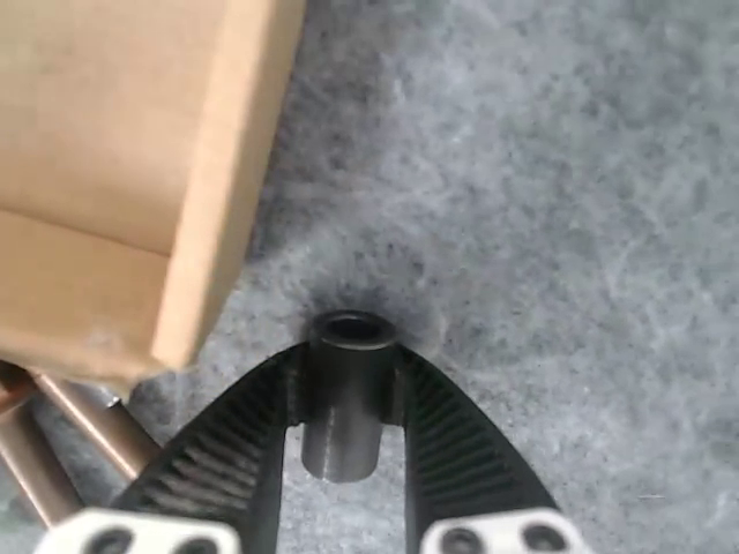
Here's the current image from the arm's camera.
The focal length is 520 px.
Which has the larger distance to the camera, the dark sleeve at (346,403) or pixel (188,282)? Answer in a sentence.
Given the dark sleeve at (346,403) and pixel (188,282), the farther one from the lens is the dark sleeve at (346,403).
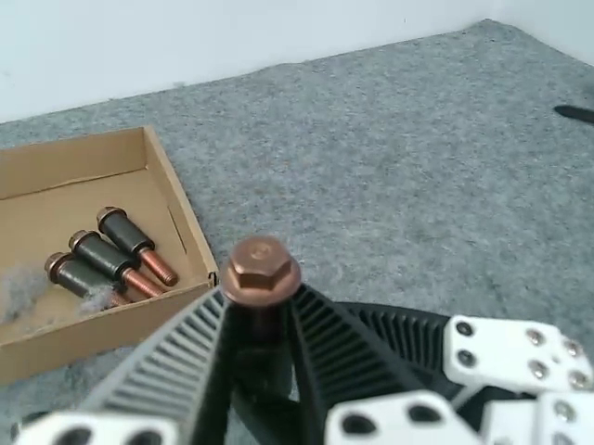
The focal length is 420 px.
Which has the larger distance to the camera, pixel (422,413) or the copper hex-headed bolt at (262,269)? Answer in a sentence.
Given pixel (422,413) and the copper hex-headed bolt at (262,269), the farther one from the lens is the copper hex-headed bolt at (262,269).
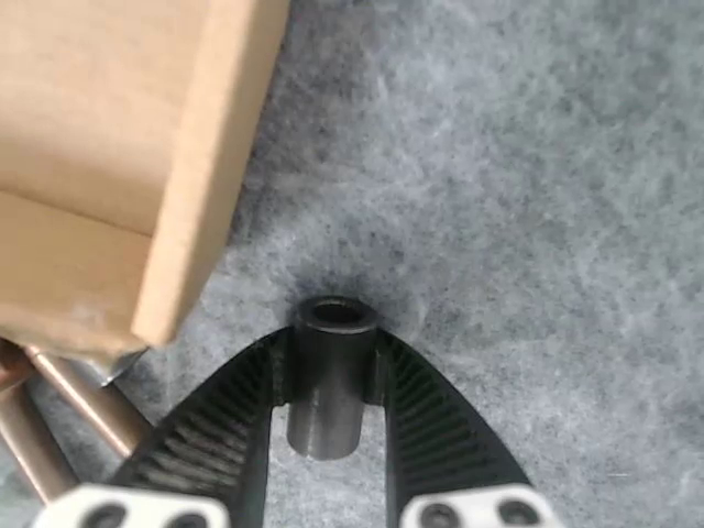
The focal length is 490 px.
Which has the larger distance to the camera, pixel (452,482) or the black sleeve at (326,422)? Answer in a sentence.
Given pixel (452,482) and the black sleeve at (326,422), the farther one from the lens is the black sleeve at (326,422).
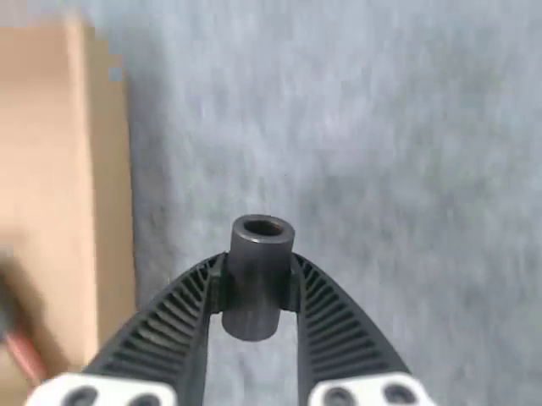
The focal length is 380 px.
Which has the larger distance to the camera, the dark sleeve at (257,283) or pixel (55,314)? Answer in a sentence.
Given the dark sleeve at (257,283) and pixel (55,314), the farther one from the lens is pixel (55,314).
